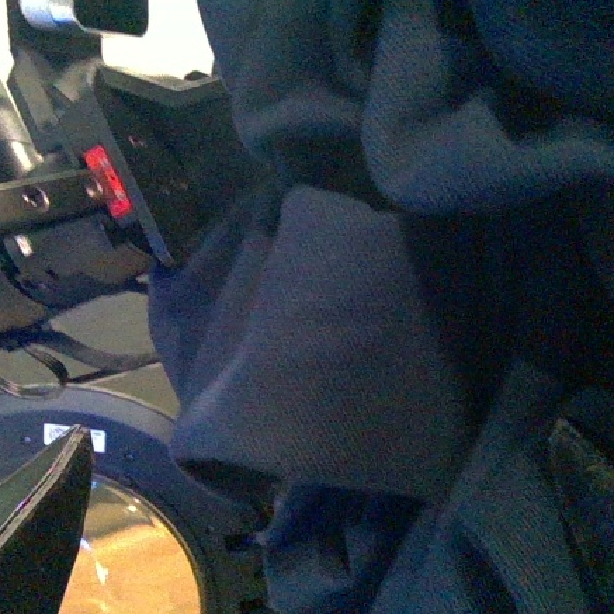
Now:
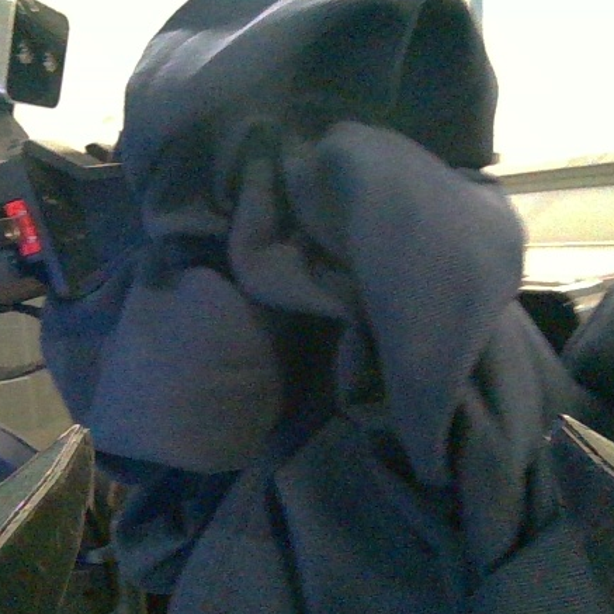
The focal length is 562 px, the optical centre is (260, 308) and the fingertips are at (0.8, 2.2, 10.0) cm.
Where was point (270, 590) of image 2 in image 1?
out of view
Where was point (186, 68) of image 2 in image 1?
out of view
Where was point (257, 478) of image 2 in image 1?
[450, 514]
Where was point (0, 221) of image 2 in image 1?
[75, 175]
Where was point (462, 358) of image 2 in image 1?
out of view
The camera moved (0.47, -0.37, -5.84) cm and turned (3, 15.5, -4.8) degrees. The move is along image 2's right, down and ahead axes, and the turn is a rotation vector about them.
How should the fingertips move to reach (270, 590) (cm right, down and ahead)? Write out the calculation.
Same point in image 1: out of view, so can't triangulate
Depth by eye ≈ 16.8 cm
Right of the camera = (x - centre x) * depth / focal length = (270 - 260) * 16.8 / 562 = 0.3 cm
Down from the camera = (y - centre y) * depth / focal length = (590 - 308) * 16.8 / 562 = 8.4 cm
From the fingertips = (right, down, depth) - fingertips = (0.3, 8.4, 16.8) - (0.8, 2.2, 10.0) = (-0.5, 6.2, 6.8) cm
Would the fingertips close on that exact spot? no
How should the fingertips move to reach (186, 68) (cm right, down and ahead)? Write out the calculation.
Same point in image 1: out of view, so can't triangulate
Depth by eye ≈ 15.0 cm
Right of the camera = (x - centre x) * depth / focal length = (186 - 260) * 15.0 / 562 = -2.0 cm
Down from the camera = (y - centre y) * depth / focal length = (68 - 308) * 15.0 / 562 = -6.4 cm
From the fingertips = (right, down, depth) - fingertips = (-2.0, -6.4, 15.0) - (0.8, 2.2, 10.0) = (-2.8, -8.6, 5.0) cm
Would the fingertips close on that exact spot? no
